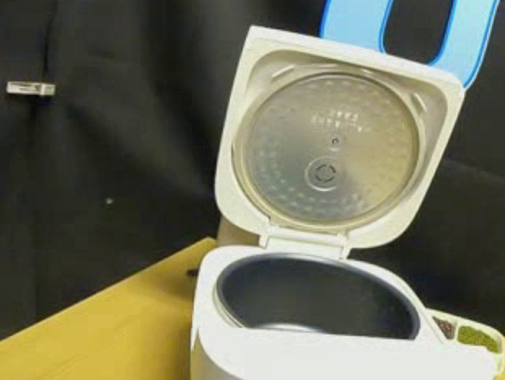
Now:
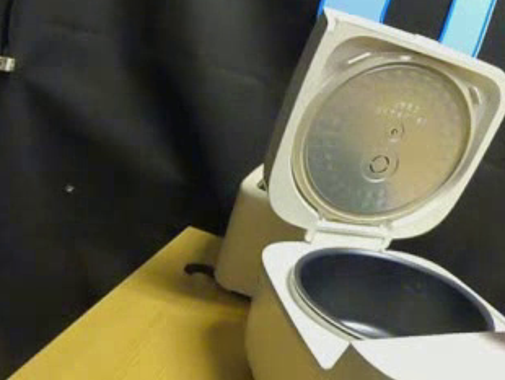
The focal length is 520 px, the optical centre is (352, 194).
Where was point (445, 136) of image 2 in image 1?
[393, 144]
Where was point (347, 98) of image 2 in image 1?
[279, 109]
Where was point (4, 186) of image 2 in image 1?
[48, 197]
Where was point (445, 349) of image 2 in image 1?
[291, 348]
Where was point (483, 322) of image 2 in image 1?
[412, 326]
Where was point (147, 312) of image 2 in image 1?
[126, 313]
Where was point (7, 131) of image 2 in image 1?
[50, 149]
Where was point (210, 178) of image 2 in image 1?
hidden
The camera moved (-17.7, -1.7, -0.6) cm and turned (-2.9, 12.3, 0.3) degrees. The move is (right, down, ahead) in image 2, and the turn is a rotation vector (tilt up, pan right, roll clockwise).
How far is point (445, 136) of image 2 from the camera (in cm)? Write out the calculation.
In image 1: (393, 144)
Lens distortion: too large to triangulate
Estimated depth ≈ 53.4 cm
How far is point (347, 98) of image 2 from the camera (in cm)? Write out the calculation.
In image 1: (279, 109)
Lens distortion: too large to triangulate
Estimated depth ≈ 48.3 cm
